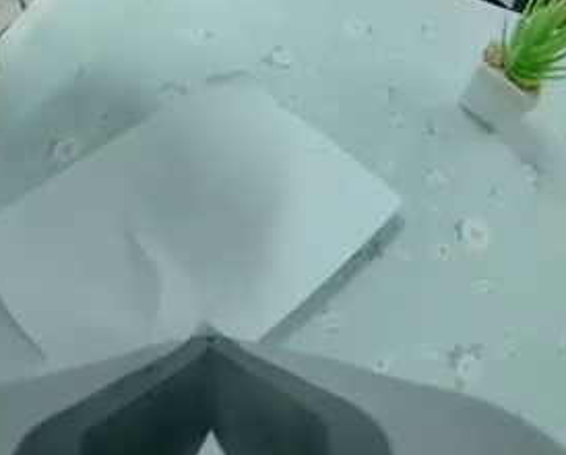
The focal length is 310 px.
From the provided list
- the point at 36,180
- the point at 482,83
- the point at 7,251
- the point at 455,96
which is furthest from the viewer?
the point at 455,96

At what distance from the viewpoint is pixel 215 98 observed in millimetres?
206

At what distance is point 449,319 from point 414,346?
0.089 feet

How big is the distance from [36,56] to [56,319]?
25.1 centimetres

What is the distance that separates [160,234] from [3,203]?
124mm

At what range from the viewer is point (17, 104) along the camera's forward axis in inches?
7.31

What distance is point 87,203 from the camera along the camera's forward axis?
16.4cm

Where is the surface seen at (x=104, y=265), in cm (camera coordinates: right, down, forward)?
(-10.0, 2.4, 15.6)

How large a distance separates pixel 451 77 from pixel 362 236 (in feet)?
0.572

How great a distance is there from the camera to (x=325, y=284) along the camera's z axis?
174 millimetres

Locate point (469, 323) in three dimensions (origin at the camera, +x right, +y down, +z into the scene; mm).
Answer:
(111, 57, 176)

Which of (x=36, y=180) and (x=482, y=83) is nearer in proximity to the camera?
(x=36, y=180)

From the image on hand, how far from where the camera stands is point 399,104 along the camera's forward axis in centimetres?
22.4

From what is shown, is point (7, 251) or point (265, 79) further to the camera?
point (265, 79)

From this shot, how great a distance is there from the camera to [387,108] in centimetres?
22.0

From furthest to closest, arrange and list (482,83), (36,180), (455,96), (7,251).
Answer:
(455,96) → (482,83) → (36,180) → (7,251)

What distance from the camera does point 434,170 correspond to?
0.207m

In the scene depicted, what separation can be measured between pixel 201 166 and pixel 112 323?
4.23 inches

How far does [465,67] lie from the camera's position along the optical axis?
0.250 meters

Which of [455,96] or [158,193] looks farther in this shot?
[455,96]

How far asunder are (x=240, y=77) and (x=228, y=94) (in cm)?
2.0

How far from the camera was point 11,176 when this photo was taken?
0.166 meters

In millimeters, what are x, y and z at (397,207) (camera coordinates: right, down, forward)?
(72, -11, 194)
